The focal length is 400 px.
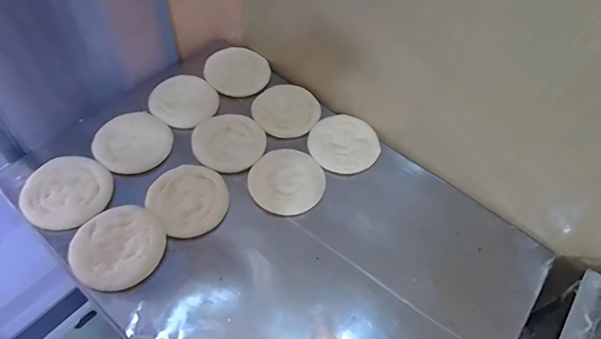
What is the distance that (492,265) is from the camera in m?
0.73

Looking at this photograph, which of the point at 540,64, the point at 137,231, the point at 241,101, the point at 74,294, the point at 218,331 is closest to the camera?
the point at 540,64

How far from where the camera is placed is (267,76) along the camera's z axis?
98.0 centimetres

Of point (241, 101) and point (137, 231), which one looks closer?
point (137, 231)

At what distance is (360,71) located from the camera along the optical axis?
3.001ft

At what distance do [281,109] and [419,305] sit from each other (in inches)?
19.62

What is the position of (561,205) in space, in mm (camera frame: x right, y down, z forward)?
(444, 61, 685)

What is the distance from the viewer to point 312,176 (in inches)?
31.53

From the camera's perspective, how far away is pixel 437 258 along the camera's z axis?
2.427ft

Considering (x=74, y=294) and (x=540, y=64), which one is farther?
(x=74, y=294)

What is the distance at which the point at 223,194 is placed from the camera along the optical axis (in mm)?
784

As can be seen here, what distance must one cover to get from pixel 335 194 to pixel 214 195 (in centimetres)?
23.7

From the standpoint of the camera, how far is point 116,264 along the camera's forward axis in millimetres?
673

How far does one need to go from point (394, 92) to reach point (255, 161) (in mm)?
334

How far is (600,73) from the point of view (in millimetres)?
534

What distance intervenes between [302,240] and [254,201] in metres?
0.12

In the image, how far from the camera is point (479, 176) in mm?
758

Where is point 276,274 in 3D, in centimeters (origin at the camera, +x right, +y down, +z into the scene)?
(-4.1, 18.2, 70.0)

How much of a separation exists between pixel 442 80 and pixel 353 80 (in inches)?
10.61

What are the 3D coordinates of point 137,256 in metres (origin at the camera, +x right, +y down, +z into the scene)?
(-0.279, 0.149, 0.686)

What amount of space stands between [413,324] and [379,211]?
22.4cm

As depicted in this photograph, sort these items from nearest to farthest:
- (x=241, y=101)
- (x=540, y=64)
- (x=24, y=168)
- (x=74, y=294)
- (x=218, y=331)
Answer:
(x=540, y=64) < (x=218, y=331) < (x=24, y=168) < (x=241, y=101) < (x=74, y=294)
